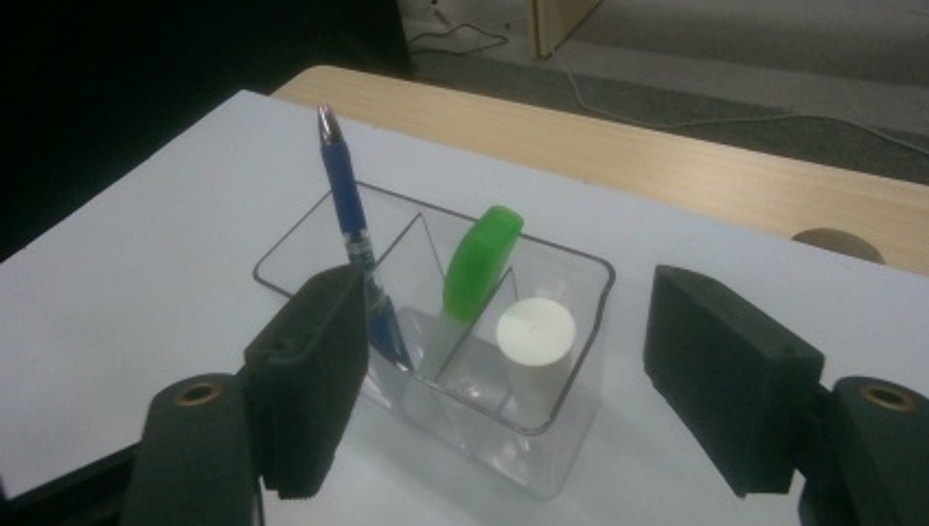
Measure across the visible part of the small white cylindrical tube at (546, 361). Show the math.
Actual size ≈ 2.1 cm
Edge pixels: (507, 361), (570, 361)
Size in the image = 570 − 507 = 63 px
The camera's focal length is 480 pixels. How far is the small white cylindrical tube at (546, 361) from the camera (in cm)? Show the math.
Depth = focal length × actual size ÷ size in the image = 480 × 2.1 ÷ 63 = 16.0 cm
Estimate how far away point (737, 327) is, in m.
0.07
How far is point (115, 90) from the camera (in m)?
0.73
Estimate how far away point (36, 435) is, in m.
0.28
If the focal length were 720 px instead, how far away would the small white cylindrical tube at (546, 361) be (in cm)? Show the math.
Depth = focal length × actual size ÷ size in the image = 720 × 2.1 ÷ 63 = 24.0 cm
